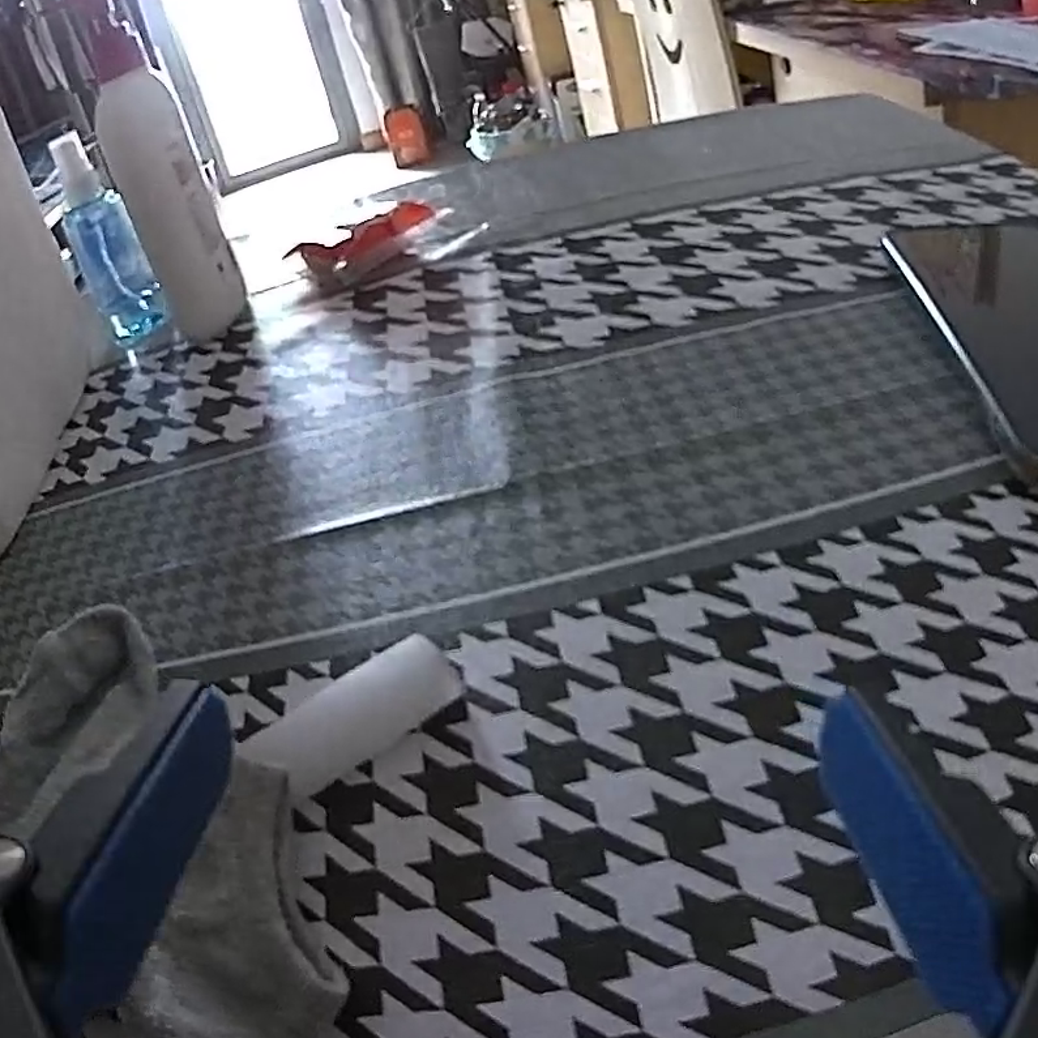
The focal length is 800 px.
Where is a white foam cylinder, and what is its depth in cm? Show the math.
Location: (380, 700)
Edges: (330, 682), (379, 755)
Size in pixels = sqrt((379 - 330)**2 + (755 - 682)**2) = 88 px
Physical size ~ 2.1 cm
Distance = focal length * physical size / size in pixels = 800 * 2.1 / 88 = 19.1 cm
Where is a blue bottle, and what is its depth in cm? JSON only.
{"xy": [112, 264], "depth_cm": 40.1}
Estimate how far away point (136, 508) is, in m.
0.283
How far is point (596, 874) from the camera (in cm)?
14.5
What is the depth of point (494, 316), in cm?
33.6
